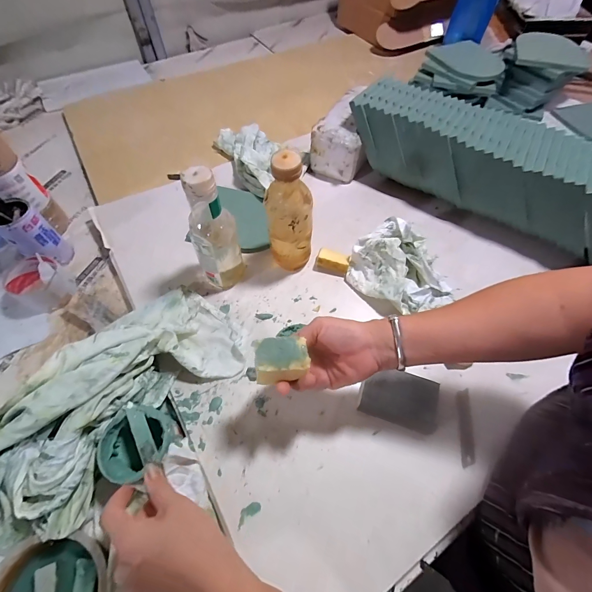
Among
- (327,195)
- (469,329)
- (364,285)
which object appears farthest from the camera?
(327,195)

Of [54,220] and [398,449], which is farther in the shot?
[54,220]

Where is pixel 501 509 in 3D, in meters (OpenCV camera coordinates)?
(0.220, 0.229, 0.334)

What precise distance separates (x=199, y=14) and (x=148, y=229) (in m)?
0.922

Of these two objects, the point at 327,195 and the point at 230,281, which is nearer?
the point at 230,281

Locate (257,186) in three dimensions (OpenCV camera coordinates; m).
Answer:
(-0.080, -0.230, 0.654)

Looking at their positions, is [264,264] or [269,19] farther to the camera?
[269,19]

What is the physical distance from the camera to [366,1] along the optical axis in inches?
41.15

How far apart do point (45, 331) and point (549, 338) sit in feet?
2.248

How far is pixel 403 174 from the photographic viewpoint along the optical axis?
625 millimetres

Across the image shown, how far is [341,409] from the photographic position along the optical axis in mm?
429

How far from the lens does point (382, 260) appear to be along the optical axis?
50.4 cm

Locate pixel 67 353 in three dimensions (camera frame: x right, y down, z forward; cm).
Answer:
(-29.2, 7.4, 39.8)

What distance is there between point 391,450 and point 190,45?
1369 mm

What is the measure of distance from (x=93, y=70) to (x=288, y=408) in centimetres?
118.8

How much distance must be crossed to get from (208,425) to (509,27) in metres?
1.650

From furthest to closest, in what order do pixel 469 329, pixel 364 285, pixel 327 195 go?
1. pixel 327 195
2. pixel 364 285
3. pixel 469 329

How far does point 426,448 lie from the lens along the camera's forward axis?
405 mm

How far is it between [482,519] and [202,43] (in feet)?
4.832

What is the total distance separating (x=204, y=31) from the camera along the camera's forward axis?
1.084 metres

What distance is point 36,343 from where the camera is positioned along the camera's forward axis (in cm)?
50.8

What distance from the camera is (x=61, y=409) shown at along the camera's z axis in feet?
1.176

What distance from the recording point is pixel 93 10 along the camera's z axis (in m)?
0.919
